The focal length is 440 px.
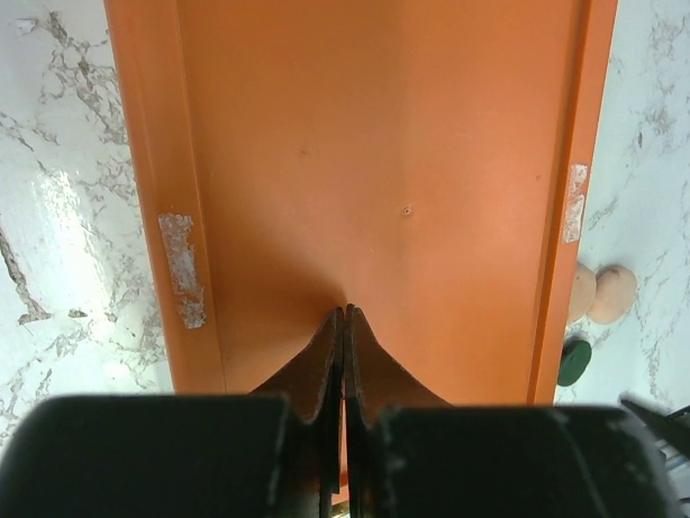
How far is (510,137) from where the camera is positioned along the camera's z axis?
0.16m

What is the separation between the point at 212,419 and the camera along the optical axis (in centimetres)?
3.3

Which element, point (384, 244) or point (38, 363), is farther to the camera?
point (38, 363)

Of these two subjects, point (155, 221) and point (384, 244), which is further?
point (384, 244)

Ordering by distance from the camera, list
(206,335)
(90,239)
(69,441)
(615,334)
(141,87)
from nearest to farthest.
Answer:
1. (69,441)
2. (141,87)
3. (206,335)
4. (90,239)
5. (615,334)

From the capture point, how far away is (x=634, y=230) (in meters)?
0.42

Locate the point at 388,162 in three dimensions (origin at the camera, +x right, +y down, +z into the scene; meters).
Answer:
(0.014, -0.031, 0.144)

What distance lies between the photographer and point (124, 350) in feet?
0.89

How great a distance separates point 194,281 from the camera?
12.7 centimetres

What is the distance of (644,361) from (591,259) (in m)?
0.18

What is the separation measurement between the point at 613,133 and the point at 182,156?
383 mm

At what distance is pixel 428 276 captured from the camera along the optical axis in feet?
0.53

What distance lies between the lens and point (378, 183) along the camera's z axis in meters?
0.14

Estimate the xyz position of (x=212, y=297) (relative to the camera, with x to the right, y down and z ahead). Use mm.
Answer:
(-39, 11, 131)

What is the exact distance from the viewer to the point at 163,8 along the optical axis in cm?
10.4

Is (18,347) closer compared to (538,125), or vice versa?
(538,125)

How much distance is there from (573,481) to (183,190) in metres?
0.11

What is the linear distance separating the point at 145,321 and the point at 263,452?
267mm

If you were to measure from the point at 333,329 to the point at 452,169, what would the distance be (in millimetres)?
72

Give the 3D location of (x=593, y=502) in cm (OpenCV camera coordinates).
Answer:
(1.7, 1.7, 2.9)

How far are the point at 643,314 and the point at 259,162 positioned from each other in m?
0.49

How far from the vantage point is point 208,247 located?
12.7cm

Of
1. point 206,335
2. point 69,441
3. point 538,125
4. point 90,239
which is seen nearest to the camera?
point 69,441
